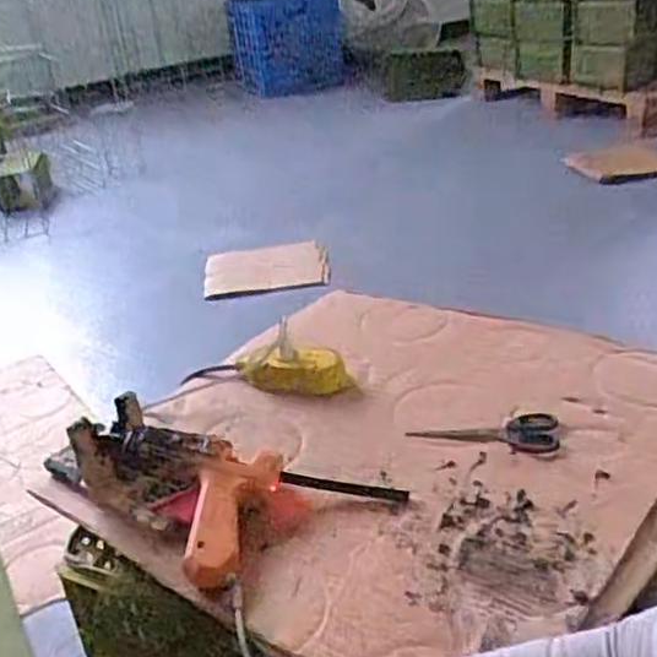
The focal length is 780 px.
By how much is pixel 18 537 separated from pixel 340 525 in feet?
2.365

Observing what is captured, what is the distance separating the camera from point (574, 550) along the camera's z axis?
2.171 feet

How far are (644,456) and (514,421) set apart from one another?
0.428 feet

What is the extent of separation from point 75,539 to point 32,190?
215.0 centimetres

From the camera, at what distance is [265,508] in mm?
728

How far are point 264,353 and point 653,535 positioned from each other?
462 mm

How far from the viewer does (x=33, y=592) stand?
42.88 inches

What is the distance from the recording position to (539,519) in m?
0.697

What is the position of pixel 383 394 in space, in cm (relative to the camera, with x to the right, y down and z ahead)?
(6.3, 7.6, 90.6)

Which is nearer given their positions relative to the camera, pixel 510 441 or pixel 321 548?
pixel 321 548

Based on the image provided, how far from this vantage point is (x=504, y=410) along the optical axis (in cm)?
84.5

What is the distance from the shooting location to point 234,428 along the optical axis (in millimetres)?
862

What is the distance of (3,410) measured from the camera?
1.582m

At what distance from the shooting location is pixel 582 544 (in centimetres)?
66.7

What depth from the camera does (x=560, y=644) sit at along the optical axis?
39.2 cm

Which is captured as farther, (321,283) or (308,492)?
(321,283)

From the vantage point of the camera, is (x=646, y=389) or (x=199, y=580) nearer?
(x=199, y=580)

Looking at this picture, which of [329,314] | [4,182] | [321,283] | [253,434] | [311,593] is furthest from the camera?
[4,182]

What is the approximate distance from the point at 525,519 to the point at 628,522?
8.7 cm

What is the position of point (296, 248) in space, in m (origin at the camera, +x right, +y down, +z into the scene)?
(-0.087, -0.212, 2.086)

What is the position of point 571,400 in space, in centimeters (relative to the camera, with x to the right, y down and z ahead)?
(26.3, 7.8, 85.2)

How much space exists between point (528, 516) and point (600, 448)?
0.128 meters

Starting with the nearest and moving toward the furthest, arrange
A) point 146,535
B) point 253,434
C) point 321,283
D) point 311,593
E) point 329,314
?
point 311,593
point 146,535
point 253,434
point 329,314
point 321,283
